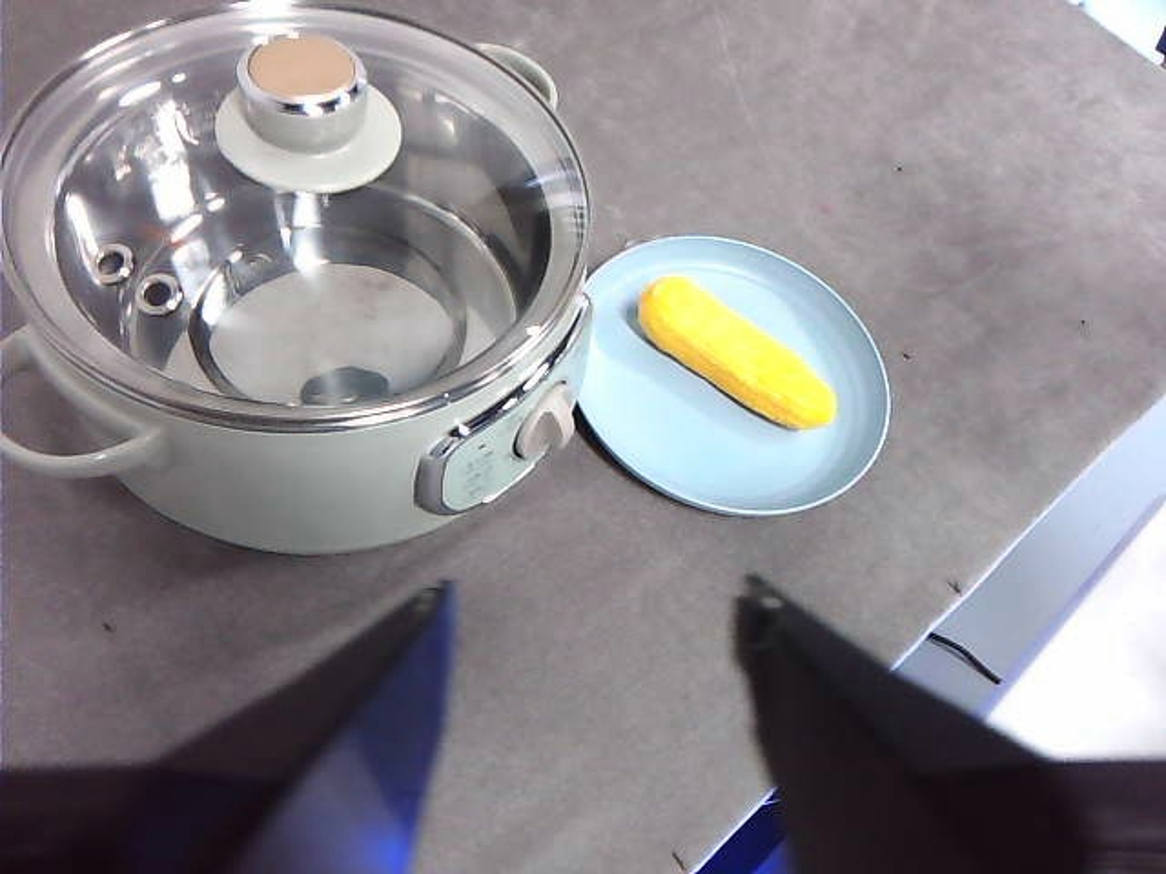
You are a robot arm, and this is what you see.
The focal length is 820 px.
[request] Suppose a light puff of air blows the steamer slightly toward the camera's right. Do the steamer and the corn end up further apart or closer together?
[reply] closer together
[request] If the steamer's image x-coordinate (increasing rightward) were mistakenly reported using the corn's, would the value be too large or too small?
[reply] too large
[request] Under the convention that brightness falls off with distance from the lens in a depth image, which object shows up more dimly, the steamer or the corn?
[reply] the corn
